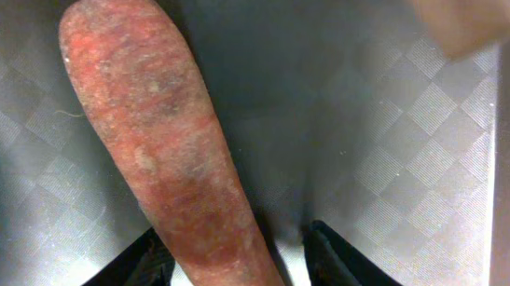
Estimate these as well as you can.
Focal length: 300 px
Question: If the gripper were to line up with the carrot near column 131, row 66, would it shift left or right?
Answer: left

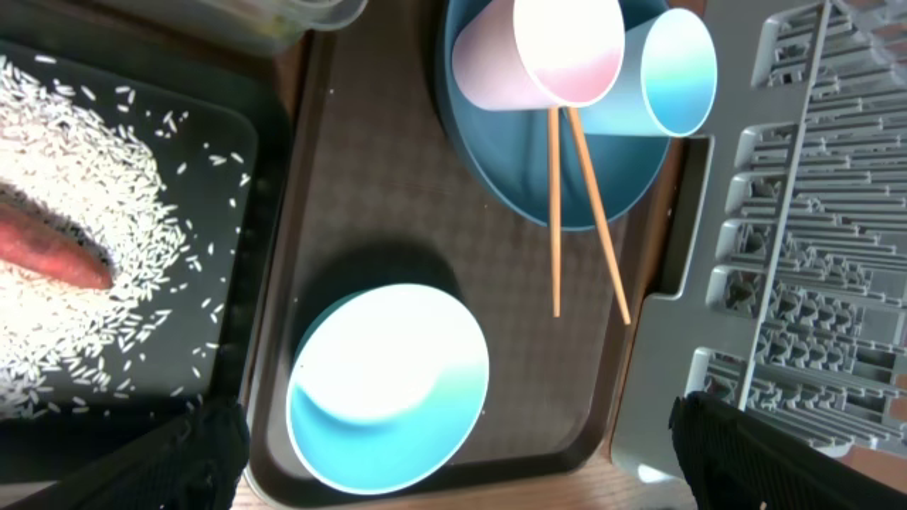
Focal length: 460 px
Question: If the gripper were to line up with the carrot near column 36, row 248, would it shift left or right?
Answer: left

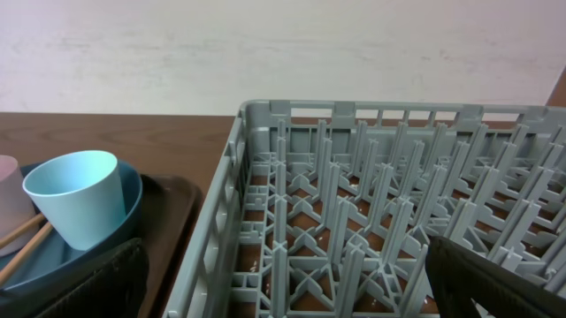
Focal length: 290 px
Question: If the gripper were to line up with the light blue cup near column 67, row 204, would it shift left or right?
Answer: left

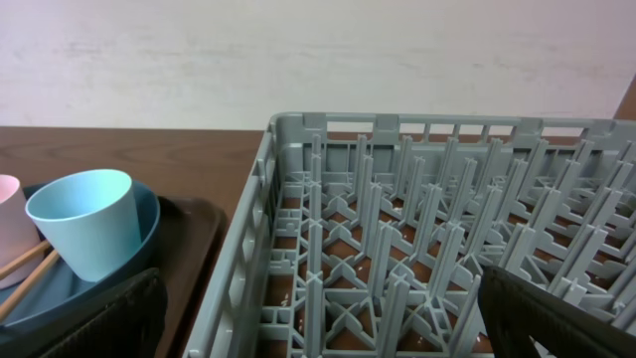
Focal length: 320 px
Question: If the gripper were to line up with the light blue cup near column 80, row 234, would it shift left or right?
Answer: left

